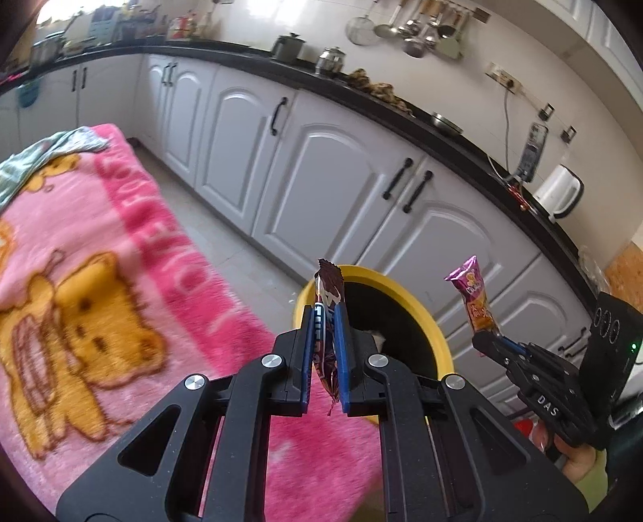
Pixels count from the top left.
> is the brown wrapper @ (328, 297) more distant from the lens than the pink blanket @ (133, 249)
no
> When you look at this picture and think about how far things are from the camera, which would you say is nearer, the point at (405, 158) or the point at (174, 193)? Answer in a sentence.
Between the point at (405, 158) and the point at (174, 193), the one that comes first in depth is the point at (405, 158).
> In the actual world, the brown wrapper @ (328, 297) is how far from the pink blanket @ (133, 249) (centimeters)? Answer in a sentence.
A string stretched from the brown wrapper @ (328, 297) to the pink blanket @ (133, 249) would measure 22.1 centimeters.
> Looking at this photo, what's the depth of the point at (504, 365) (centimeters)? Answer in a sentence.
From the viewpoint of this photo, the point at (504, 365) is 14.7 centimeters away.
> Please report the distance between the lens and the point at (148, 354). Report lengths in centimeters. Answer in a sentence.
The distance from the camera to the point at (148, 354) is 16.0 centimeters.
